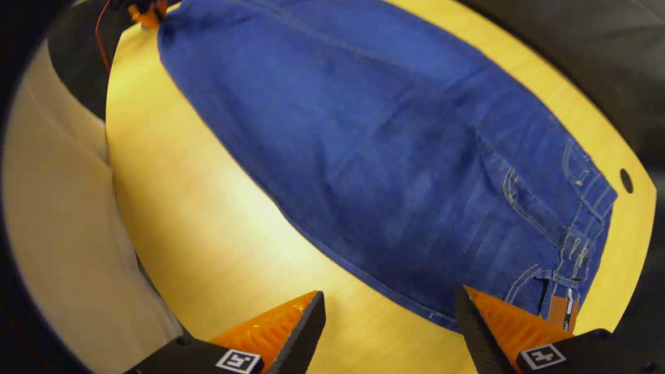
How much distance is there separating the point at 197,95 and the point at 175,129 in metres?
0.053

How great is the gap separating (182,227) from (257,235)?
8.0 cm

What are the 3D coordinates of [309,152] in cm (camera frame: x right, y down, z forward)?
(-2.2, -3.5, 23.7)

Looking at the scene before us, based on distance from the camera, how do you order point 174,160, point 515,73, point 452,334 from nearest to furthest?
point 452,334, point 174,160, point 515,73

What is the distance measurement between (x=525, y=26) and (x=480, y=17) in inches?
4.60

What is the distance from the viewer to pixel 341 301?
0.196 meters

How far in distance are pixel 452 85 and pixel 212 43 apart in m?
0.357

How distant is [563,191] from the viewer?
0.736 ft

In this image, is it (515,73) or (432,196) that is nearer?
(432,196)

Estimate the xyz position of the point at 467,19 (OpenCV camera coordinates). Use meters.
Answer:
(0.274, -0.435, 0.411)

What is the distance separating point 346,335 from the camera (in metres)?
0.185

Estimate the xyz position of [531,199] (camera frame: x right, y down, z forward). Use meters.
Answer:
(0.215, 0.016, 0.224)

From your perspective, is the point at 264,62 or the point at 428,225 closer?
the point at 428,225

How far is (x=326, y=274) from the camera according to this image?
204 mm

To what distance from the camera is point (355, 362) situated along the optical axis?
0.175 meters

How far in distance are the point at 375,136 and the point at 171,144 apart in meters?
0.225

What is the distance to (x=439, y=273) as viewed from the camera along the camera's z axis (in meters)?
0.198

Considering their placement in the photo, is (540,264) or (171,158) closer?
(540,264)

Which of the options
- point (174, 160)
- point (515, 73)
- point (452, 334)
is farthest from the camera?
point (515, 73)

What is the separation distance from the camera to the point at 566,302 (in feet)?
0.569

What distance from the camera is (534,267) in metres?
0.194

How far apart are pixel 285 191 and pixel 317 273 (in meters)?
0.083

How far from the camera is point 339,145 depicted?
0.787 ft
